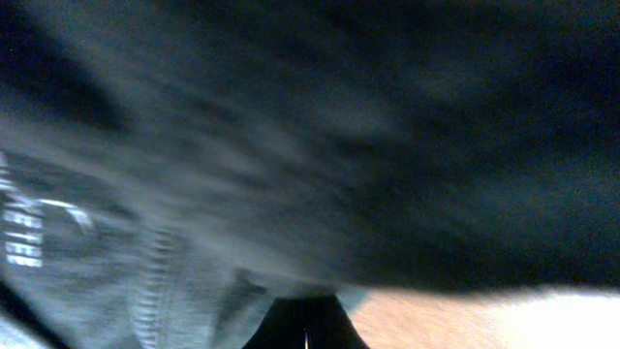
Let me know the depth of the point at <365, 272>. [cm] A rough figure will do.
10 cm.
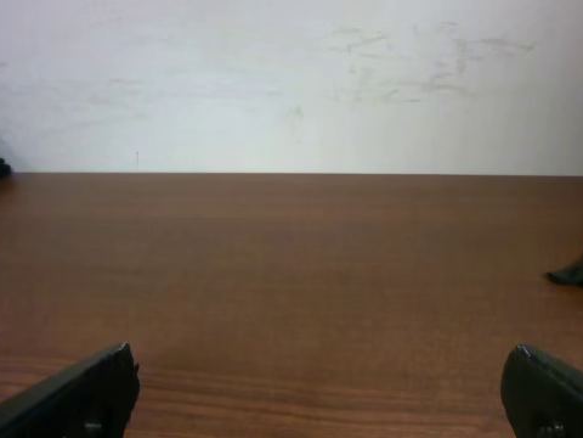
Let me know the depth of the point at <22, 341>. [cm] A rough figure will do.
36 cm.
